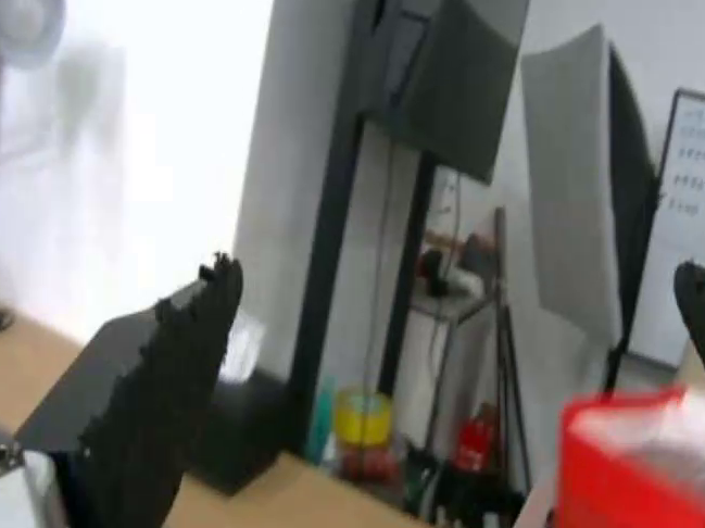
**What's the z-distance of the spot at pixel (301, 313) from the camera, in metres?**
It's roughly 0.973 m from the lens.

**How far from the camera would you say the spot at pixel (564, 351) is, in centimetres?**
Close to 271.8 cm.

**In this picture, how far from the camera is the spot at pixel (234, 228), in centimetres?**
It's roughly 85.8 cm from the lens.

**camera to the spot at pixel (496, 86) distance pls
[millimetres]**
It's about 1375 mm away.

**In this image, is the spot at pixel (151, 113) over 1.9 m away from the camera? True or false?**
false

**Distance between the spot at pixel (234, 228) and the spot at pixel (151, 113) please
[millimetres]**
It's about 211 mm.

